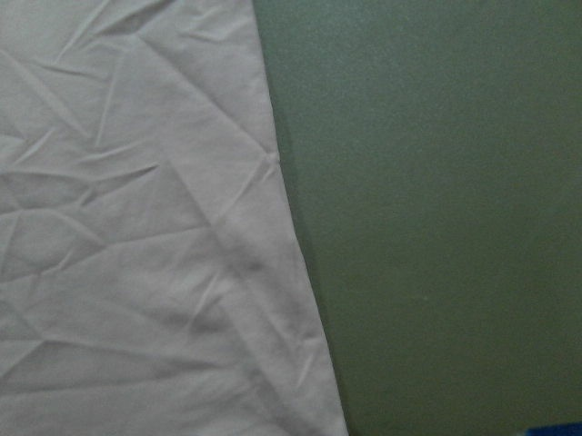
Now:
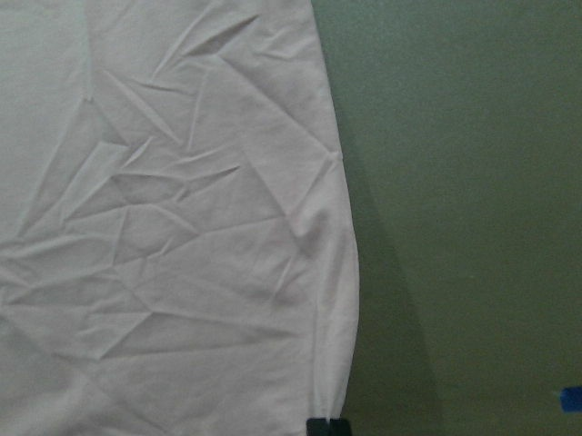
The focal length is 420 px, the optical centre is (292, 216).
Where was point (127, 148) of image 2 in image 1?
[22, 141]
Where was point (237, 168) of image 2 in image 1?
[155, 168]
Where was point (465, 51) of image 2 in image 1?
[420, 40]
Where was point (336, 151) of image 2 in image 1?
[274, 151]
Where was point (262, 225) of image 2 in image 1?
[182, 236]
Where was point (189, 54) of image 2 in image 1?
[103, 32]
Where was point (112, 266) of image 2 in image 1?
out of view
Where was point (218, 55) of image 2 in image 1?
[137, 35]
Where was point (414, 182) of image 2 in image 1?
[361, 188]
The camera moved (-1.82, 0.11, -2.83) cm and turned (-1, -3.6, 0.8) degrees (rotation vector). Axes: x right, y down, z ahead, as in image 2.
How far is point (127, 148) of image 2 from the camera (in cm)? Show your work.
In image 1: (22, 141)
Lens distortion: small
With the camera's turn undone = (22, 141) rotated by (1, 3.6, -0.8) degrees = (56, 140)
Parallax in x = 56 - 127 = -71 px
Pixels from centre = 56 - 292 = -236 px
Depth = (focal length * move right - pixels from centre * move ahead) / parallax = (420 * (-1.82) - (-236) * (-2.83)) / (-71) = (-764.4 - 667.88) / (-71) = -1432.28 / (-71) = 20.2 cm
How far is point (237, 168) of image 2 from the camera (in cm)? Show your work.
In image 1: (155, 168)
Lens distortion: small
With the camera's turn undone = (155, 168) rotated by (1, 3.6, -0.8) degrees = (183, 163)
Parallax in x = 183 - 237 = -54 px
Pixels from centre = 183 - 292 = -109 px
Depth = (focal length * move right - pixels from centre * move ahead) / parallax = (420 * (-1.82) - (-109) * (-2.83)) / (-54) = (-764.4 - 308.47) / (-54) = -1072.87 / (-54) = 19.9 cm
